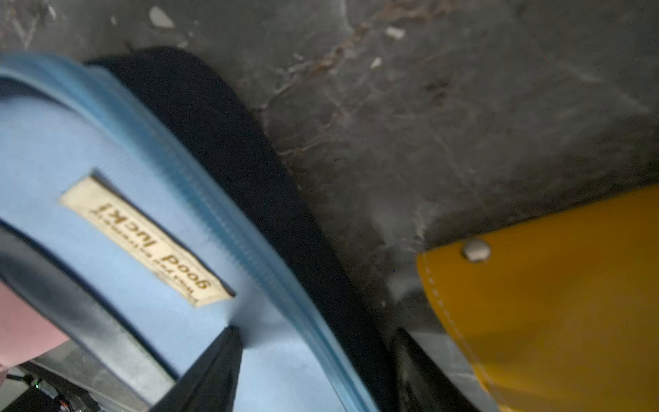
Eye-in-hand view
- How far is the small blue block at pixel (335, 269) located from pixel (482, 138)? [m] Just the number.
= no small blue block in this image
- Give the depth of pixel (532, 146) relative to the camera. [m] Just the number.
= 0.059
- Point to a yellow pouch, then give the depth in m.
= (553, 303), 0.055 m
